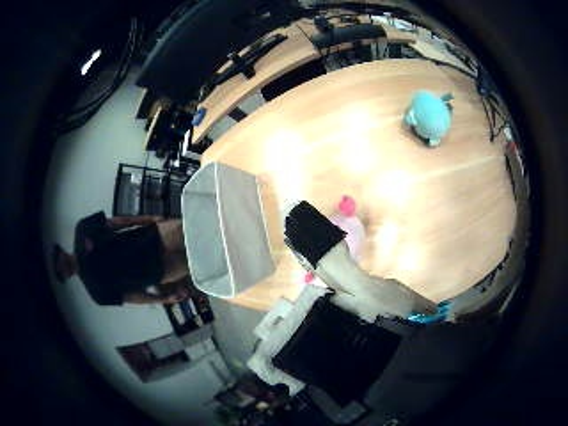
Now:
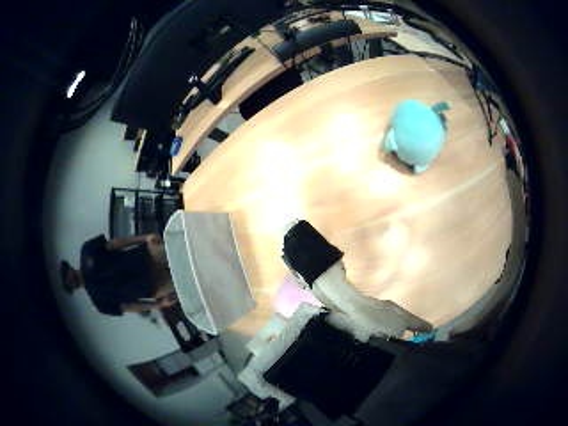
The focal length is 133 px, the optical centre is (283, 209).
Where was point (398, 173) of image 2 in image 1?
[414, 144]
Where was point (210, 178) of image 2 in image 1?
[235, 145]
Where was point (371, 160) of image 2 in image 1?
[394, 133]
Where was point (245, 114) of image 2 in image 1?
[267, 96]
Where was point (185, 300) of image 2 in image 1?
[199, 263]
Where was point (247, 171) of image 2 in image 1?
[279, 137]
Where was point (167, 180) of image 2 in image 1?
[177, 160]
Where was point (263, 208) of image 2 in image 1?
[294, 169]
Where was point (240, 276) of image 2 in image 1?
[263, 236]
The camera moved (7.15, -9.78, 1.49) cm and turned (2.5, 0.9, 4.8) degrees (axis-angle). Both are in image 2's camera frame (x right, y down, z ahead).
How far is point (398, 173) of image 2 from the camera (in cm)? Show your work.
In image 1: (414, 144)
Lens distortion: too large to triangulate
Depth ≈ 20.7 cm
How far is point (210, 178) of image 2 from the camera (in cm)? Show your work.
In image 1: (235, 145)
Lens distortion: too large to triangulate
Depth ≈ 49.9 cm
